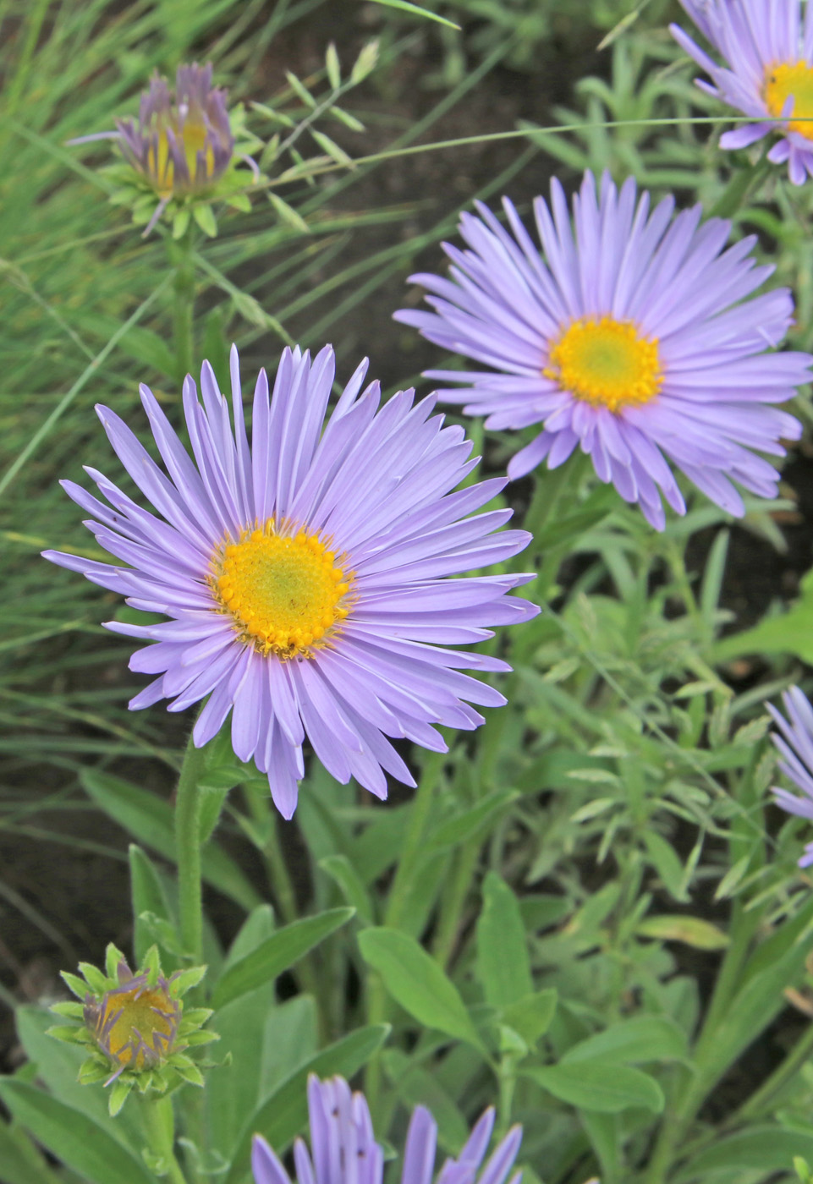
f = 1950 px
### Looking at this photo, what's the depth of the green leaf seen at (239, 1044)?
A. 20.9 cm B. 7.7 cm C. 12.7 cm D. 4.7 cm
A.

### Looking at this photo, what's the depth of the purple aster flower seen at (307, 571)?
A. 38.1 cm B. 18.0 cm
B.

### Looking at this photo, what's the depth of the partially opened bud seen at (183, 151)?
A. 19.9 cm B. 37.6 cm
A.

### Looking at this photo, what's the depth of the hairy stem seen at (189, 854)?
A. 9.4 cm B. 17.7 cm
B.

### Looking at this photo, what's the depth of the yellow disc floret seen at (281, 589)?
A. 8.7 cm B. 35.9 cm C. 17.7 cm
C.

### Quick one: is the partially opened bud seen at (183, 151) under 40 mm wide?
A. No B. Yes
B.

